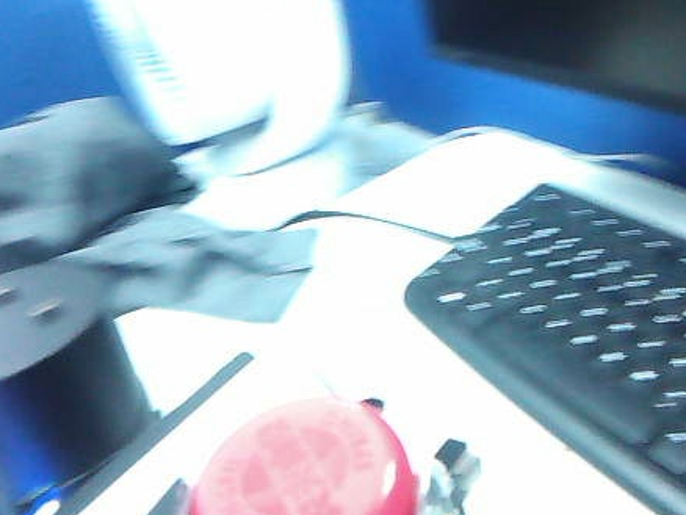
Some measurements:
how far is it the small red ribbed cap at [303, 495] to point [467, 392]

0.332 meters

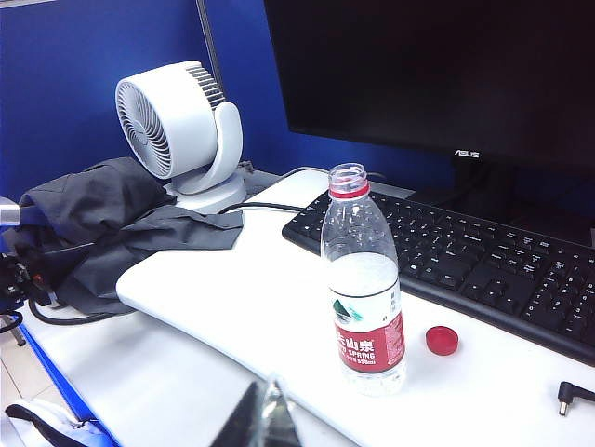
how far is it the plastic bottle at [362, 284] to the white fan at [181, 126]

0.519 meters

